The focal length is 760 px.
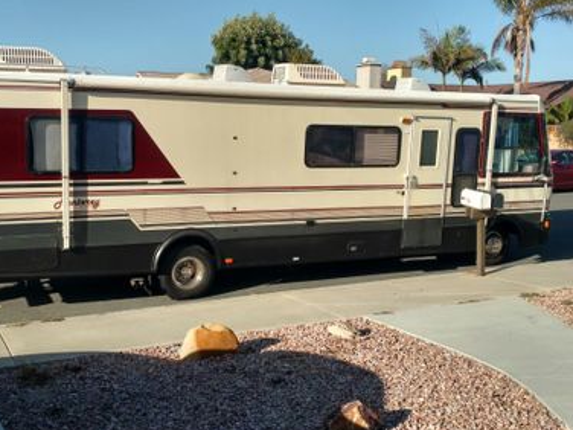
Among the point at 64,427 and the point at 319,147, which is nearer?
the point at 64,427

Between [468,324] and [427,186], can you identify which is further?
[427,186]

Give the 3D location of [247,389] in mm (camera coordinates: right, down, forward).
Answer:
(-295, 1325, 5753)

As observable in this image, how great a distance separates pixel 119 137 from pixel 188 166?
91 centimetres

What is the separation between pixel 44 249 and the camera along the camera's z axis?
8.60 metres

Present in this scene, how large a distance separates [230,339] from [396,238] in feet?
15.3

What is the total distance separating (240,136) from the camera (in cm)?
958

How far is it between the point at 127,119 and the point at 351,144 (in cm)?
309

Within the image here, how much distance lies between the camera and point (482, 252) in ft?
35.9

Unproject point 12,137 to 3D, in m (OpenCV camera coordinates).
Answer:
(-3.01, -0.85, 8.32)

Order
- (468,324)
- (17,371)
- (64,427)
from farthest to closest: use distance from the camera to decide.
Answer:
1. (468,324)
2. (17,371)
3. (64,427)

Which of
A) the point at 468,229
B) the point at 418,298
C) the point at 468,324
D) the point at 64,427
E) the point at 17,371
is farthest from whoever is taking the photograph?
the point at 468,229

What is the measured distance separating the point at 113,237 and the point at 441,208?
4787 mm

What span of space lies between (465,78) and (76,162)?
34.7 meters

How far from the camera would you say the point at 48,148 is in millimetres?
8508

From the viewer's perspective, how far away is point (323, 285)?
414 inches

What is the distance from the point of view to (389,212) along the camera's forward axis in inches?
419

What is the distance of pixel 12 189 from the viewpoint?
27.5ft

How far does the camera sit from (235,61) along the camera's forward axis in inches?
1790

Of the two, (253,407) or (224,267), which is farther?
(224,267)

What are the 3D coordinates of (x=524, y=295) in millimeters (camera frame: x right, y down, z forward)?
(2893, 971, 9246)

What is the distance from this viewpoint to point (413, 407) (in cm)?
538

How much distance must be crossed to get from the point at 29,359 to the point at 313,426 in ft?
9.91
